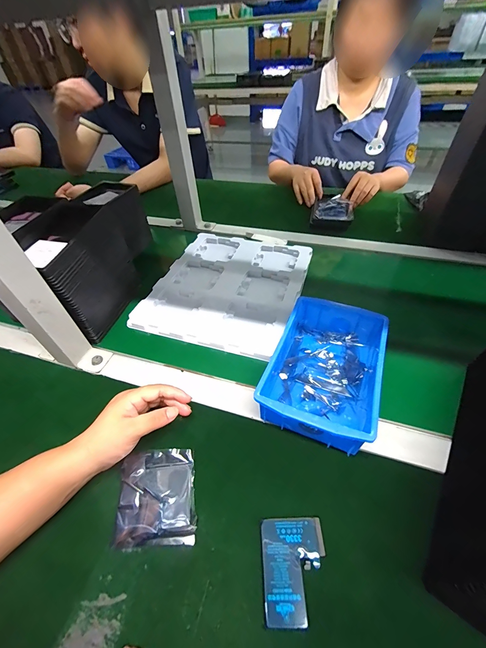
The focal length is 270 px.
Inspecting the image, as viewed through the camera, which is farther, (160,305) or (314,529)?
(160,305)

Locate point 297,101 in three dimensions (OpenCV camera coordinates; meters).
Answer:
(0.176, -0.721, 0.893)

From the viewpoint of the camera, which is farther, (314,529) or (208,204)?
(208,204)

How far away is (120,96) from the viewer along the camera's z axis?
92.3cm

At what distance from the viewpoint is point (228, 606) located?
245 mm

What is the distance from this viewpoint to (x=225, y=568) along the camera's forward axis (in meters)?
0.26

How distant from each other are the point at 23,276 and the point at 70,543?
0.30 metres

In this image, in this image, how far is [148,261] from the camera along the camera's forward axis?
0.58m

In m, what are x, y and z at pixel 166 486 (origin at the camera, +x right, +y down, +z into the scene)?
(-0.086, 0.182, 0.309)

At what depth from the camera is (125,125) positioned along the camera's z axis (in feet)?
3.26

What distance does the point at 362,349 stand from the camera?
16.73 inches

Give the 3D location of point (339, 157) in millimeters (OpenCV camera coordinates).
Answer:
(323, -558, 924)

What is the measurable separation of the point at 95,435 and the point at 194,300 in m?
0.29

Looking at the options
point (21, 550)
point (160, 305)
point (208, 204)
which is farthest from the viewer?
point (208, 204)

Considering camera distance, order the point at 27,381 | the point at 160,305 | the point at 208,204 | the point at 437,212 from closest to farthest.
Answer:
the point at 27,381 → the point at 160,305 → the point at 437,212 → the point at 208,204

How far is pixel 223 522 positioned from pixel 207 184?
89.2cm

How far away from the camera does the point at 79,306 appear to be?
410mm

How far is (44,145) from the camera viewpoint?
4.379 ft

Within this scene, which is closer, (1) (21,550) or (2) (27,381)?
(1) (21,550)

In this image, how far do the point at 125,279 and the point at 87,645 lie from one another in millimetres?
448

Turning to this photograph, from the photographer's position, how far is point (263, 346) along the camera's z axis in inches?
17.46

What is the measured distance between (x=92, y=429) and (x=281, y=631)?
0.820 feet

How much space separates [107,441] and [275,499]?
188 mm
